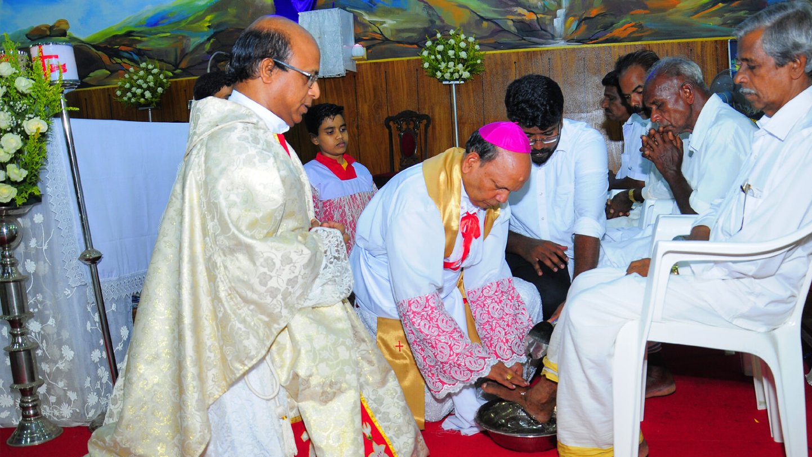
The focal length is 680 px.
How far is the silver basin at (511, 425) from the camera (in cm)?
280.9
